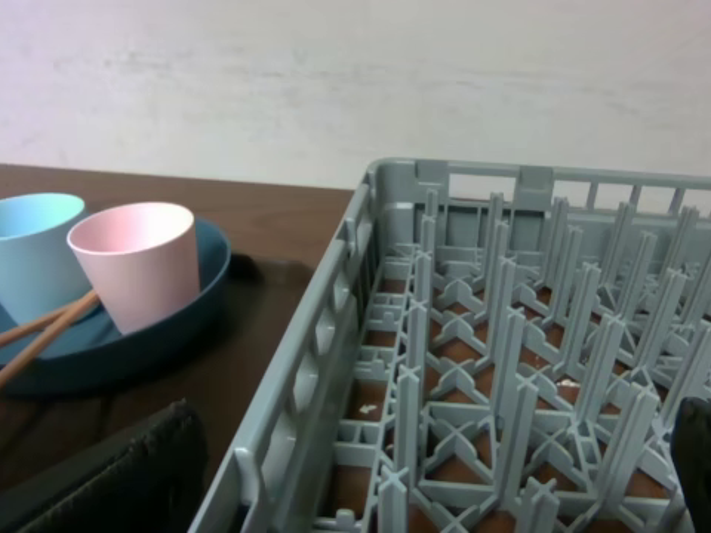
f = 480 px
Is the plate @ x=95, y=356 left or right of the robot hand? left
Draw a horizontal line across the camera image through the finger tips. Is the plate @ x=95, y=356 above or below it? above
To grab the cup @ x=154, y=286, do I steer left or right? left
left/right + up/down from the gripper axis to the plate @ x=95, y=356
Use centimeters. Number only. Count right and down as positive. -19.9, 9.6
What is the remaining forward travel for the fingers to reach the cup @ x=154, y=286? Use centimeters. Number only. 20.9
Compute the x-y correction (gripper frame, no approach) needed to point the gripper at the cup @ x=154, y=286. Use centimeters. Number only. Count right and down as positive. -18.3, 7.4
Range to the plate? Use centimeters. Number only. 28.3
